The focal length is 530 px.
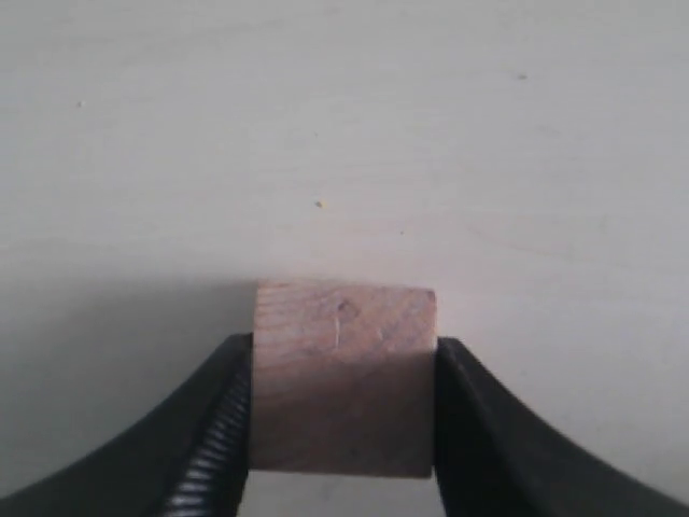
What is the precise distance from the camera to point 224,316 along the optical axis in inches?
5.80

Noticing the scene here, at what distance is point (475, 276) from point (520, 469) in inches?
3.15

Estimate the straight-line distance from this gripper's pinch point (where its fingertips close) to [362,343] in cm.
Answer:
1.4

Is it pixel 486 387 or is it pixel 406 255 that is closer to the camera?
pixel 486 387

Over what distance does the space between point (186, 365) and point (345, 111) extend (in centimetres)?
8.3

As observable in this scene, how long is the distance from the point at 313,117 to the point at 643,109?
0.092 meters

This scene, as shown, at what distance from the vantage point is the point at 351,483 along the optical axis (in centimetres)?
14.3

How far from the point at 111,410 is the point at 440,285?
0.096 m

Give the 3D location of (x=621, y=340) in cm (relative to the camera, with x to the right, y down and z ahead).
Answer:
(7.5, 2.9, 14.4)

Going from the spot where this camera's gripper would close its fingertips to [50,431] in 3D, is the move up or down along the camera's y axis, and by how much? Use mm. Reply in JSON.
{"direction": "down", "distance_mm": 22}

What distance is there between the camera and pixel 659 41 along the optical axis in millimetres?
150

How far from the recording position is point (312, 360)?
0.109m

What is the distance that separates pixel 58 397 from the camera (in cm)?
14.7

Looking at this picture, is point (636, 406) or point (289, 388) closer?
point (289, 388)

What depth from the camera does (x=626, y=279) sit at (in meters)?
0.145

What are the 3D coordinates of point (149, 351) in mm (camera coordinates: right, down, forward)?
(-53, 32, 147)

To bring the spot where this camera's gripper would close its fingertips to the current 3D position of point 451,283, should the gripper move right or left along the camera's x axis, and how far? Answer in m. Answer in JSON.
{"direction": "right", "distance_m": 0.028}

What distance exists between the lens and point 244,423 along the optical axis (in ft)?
0.355

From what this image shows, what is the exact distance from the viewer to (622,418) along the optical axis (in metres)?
0.143

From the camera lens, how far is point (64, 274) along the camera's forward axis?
0.149m

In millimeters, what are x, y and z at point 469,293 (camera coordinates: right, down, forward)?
(35, 16, 146)

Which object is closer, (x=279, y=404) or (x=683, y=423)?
(x=279, y=404)

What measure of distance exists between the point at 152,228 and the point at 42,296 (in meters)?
0.035

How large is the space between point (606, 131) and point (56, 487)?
0.149 m

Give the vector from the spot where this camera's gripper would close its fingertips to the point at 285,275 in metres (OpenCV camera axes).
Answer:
(-0.018, -0.020, 0.028)
